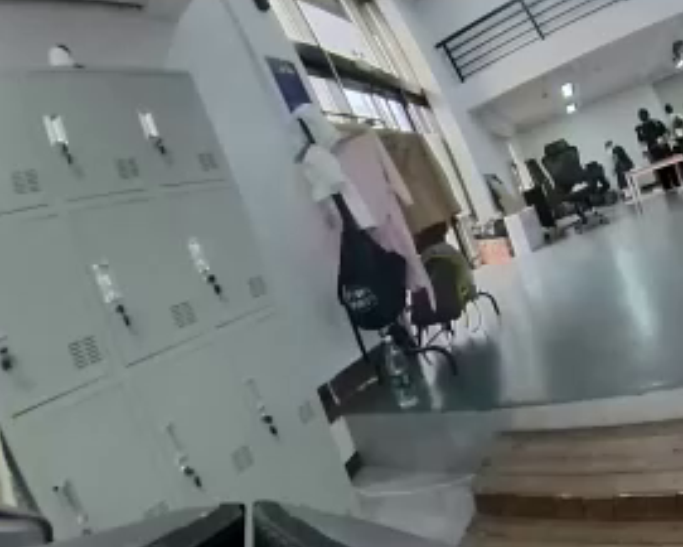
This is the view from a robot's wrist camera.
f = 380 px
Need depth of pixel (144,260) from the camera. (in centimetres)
about 89.8 centimetres
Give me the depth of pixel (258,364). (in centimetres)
about 111.7 centimetres
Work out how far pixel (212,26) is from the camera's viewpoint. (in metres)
about 2.070 metres
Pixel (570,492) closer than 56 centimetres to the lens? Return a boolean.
false
